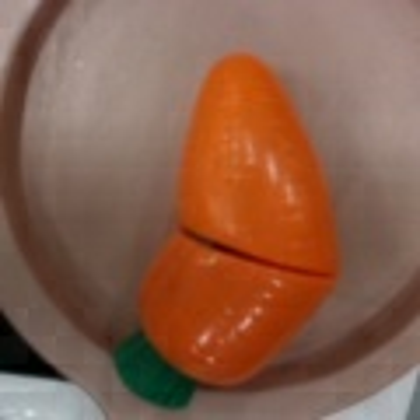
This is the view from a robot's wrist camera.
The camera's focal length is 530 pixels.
For a two-finger grasp, how wide is the carrot at <253, 253>?
A) 1.9 cm
B) 3.5 cm
-> B
Straight-line distance, the carrot at <253, 253> to the bowl at <99, 103>?
A) 5.6 cm
B) 8.3 cm
-> A
How far does the carrot at <253, 253> extend at its longest?
A) 12.7 cm
B) 6.5 cm
-> B
Estimate depth: the bowl at <99, 103>.
A) 13.4 cm
B) 46.7 cm
C) 25.0 cm
-> A
How far from the camera would you say the carrot at <253, 253> is?
A) 29.2 cm
B) 18.2 cm
C) 11.4 cm
-> C
